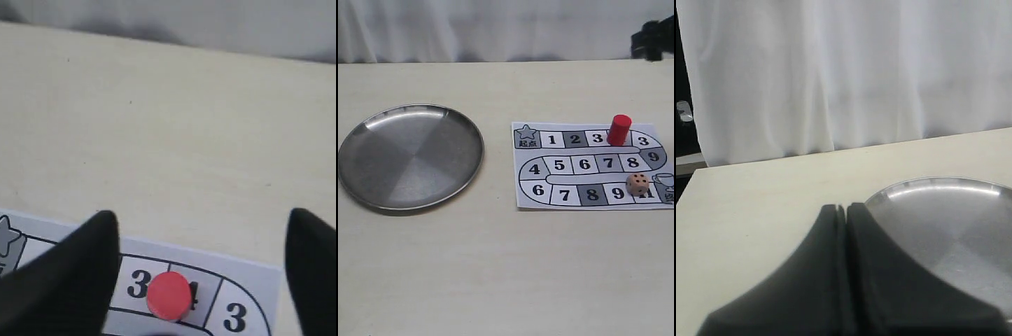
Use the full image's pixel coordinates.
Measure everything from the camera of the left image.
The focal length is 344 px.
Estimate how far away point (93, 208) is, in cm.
33.6
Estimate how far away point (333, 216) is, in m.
0.328
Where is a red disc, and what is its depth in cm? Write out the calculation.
Pixel: (169, 296)
Opposite edges: (146, 296), (191, 296)
Apparent size = 191 - 146 = 45 px
Actual size ≈ 3.3 cm
Distance from the camera = focal length * actual size / apparent size = 344 * 3.3 / 45 = 25.2 cm
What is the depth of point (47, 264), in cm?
7.9
